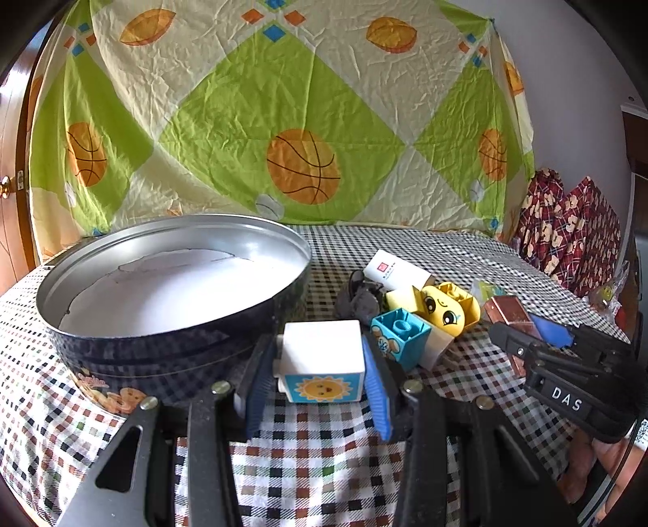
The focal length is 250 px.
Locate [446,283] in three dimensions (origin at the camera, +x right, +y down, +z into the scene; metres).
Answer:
(0.132, 0.007, 0.228)

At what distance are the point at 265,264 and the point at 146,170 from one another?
0.371 meters

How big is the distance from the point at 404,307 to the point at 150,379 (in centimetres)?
20.0

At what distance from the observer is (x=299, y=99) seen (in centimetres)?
39.2

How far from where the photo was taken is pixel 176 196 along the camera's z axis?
1.453 ft

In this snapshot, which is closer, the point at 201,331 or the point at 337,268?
the point at 201,331

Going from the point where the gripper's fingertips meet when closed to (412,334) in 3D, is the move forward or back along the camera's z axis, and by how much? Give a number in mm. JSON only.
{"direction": "forward", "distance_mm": 34}

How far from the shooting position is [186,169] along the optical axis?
422mm

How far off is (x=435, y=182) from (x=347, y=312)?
0.494 metres

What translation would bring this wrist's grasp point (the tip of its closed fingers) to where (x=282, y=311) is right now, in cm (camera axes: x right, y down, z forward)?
(-2.0, -1.5, 1.4)

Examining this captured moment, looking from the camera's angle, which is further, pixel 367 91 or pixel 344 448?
pixel 367 91

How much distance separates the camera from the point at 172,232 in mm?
298

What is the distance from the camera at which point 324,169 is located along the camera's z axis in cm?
47.2

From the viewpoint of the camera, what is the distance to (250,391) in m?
0.076

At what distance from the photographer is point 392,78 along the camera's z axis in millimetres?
398

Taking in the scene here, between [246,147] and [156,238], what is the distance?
0.252 m

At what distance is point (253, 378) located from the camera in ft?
0.272

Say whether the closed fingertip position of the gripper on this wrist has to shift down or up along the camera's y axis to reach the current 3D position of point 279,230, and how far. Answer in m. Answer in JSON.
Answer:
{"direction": "up", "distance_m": 0.087}

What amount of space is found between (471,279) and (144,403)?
1.377 ft

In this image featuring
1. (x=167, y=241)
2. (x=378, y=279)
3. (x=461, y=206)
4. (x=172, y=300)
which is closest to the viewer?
(x=172, y=300)

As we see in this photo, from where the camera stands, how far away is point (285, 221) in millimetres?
531

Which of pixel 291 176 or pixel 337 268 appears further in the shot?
pixel 291 176

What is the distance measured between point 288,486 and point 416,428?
82 mm

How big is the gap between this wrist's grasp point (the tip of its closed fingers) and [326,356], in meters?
0.023

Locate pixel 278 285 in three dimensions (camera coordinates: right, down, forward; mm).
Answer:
(-41, 9, 266)

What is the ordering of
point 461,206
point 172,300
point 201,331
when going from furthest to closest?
point 461,206 → point 172,300 → point 201,331

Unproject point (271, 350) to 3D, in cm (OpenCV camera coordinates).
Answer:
(-2.1, 3.3, 10.8)
